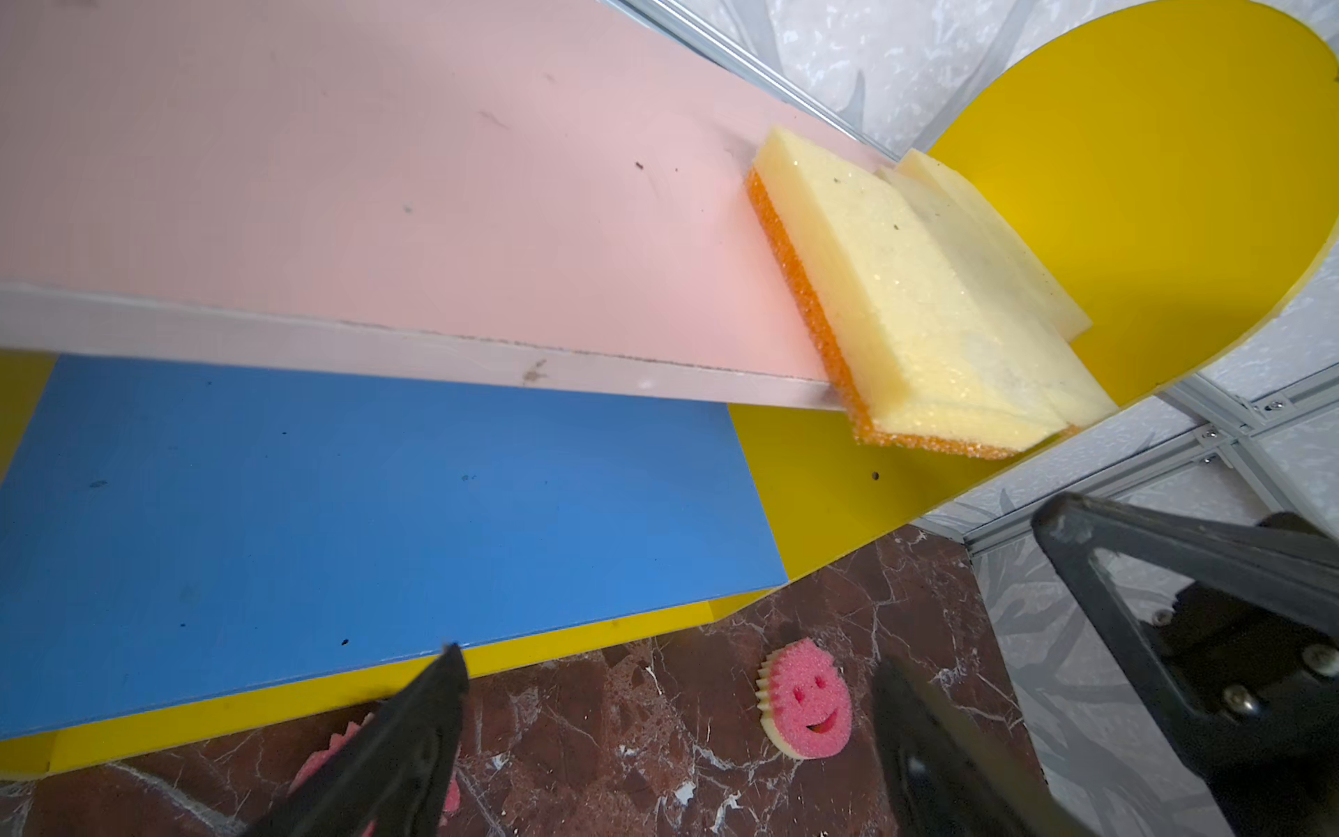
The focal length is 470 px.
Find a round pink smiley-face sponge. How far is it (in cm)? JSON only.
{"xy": [802, 687], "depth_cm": 50.2}
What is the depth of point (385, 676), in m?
0.371
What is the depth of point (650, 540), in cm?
38.8
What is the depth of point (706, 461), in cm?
46.2
